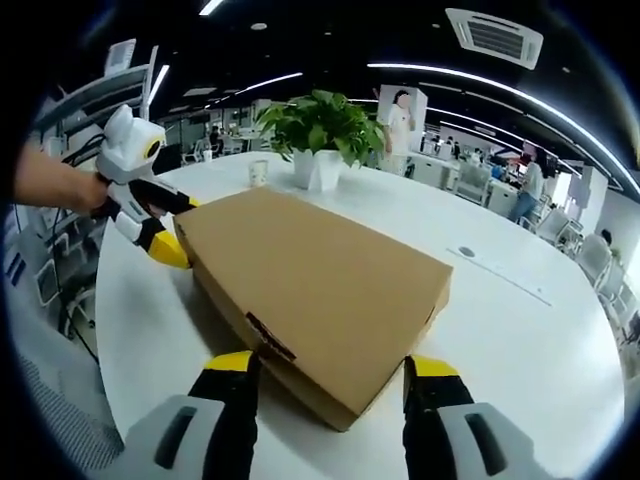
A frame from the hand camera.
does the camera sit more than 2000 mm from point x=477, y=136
yes
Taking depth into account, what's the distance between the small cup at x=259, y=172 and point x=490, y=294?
676 mm
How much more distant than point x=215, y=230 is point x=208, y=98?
4032 mm
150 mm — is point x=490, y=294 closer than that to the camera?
no
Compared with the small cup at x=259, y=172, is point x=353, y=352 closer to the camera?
yes
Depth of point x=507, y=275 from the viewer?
329 mm
